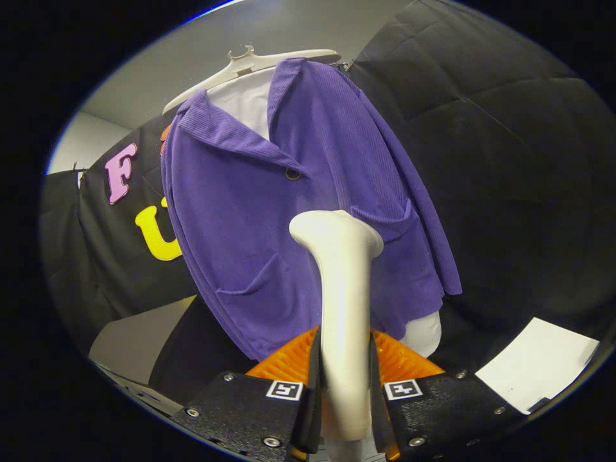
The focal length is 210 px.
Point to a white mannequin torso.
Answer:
(247, 102)

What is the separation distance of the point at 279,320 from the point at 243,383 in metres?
0.277

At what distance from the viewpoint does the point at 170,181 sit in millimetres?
305

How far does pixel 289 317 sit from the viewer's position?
0.317m

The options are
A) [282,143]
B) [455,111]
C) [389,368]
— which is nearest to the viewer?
[389,368]

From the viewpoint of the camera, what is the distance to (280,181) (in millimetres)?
282

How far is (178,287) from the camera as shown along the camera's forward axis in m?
0.875

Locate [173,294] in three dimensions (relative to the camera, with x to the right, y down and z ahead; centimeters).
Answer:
(-70.4, 34.8, 86.8)

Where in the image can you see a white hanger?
[247,64]

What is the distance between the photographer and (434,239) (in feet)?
0.982

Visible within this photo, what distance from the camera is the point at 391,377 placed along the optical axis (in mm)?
65

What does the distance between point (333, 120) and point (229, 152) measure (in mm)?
160

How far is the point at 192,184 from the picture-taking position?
29.5 centimetres

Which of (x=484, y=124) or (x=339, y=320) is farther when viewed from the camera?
(x=484, y=124)

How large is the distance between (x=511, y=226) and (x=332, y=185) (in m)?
0.621

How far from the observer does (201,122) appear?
266 millimetres

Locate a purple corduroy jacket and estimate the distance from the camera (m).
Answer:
(285, 212), 0.293 m

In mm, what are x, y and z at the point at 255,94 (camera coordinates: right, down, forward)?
(-105, -270, 284)

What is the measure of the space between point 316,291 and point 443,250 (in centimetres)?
22.2

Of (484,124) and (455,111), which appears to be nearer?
(484,124)

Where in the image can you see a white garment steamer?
(343, 289)
